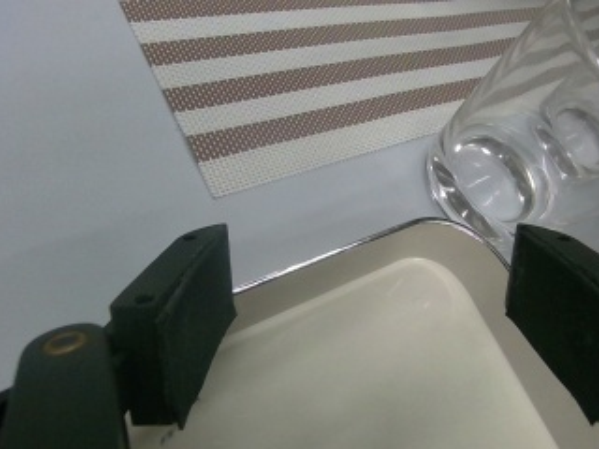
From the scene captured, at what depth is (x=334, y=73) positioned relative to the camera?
18.7 centimetres

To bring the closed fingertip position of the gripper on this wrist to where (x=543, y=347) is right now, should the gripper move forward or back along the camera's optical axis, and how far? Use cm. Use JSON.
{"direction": "back", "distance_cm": 2.9}

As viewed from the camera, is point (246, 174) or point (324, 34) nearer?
point (246, 174)

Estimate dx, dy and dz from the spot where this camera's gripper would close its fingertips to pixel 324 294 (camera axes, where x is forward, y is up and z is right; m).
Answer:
(0.027, -0.017, -0.009)

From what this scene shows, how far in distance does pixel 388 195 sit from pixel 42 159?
12.3 cm

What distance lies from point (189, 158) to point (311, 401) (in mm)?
92

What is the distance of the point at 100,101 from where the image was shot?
14.8 cm

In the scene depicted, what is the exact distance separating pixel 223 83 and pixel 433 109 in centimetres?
10.2

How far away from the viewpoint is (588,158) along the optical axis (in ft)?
0.39

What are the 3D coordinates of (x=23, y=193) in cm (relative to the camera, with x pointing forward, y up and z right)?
(12.9, 0.9, -8.3)

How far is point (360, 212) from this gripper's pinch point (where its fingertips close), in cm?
5.0

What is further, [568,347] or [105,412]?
[568,347]

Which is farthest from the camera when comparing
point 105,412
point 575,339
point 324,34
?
point 324,34

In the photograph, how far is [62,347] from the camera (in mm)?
63

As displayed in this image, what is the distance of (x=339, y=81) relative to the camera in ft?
0.61

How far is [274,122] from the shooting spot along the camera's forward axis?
166 mm

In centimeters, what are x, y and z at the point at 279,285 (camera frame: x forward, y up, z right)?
(12.2, -1.8, -0.6)

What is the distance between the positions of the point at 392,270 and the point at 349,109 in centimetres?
7.7

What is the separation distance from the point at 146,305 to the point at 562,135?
12.6 cm

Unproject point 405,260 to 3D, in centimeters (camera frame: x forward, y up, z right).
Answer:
(15.1, -1.4, 4.0)

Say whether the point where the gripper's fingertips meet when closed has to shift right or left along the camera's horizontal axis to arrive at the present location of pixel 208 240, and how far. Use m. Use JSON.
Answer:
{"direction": "left", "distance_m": 0.037}

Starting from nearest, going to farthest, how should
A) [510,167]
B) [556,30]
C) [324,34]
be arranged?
[556,30], [510,167], [324,34]

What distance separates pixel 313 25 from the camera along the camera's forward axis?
0.644ft

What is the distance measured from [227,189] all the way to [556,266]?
10.6 cm

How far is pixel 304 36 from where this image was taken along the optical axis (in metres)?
0.19

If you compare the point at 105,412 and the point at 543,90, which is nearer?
the point at 105,412

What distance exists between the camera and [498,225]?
172 millimetres
